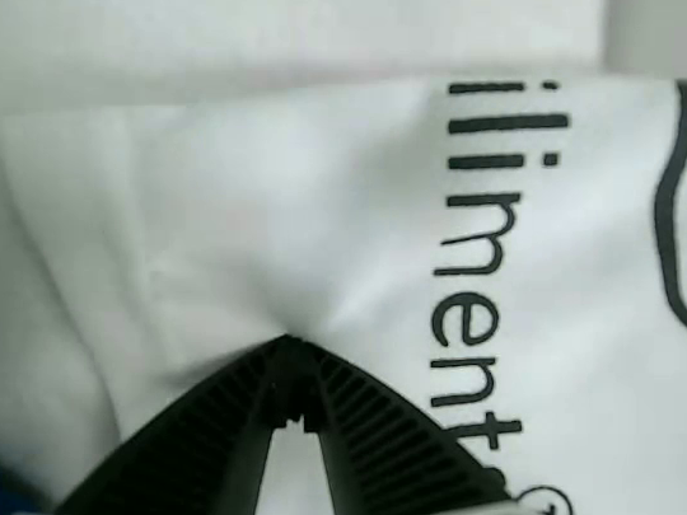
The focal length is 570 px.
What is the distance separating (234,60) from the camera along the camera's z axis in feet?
0.41

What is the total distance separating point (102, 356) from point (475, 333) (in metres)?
0.09

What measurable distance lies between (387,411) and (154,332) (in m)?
0.05

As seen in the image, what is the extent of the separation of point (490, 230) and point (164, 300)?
0.247 feet

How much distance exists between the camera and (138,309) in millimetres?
124

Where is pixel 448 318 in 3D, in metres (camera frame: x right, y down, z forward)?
(0.025, 0.015, 0.137)

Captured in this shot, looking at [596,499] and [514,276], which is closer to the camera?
[514,276]

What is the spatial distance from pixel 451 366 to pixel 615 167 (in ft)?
0.20

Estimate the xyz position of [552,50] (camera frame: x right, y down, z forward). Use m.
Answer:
(0.048, -0.048, 0.136)

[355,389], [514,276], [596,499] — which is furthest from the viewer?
[596,499]

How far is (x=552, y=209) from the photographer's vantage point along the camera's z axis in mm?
134

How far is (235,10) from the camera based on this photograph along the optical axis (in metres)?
0.12

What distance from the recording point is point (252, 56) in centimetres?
12.7

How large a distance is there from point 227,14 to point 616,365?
0.13 metres

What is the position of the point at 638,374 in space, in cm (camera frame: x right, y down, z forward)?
(7.9, 3.2, 15.7)

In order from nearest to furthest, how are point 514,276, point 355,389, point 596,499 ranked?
point 355,389 → point 514,276 → point 596,499

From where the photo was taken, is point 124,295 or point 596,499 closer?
point 124,295

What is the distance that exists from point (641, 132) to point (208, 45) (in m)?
0.10

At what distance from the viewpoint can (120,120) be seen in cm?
11.9

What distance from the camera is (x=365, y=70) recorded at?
13.1cm

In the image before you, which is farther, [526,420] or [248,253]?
[526,420]

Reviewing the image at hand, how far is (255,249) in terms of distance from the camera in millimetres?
124

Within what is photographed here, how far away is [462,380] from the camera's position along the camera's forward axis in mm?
140
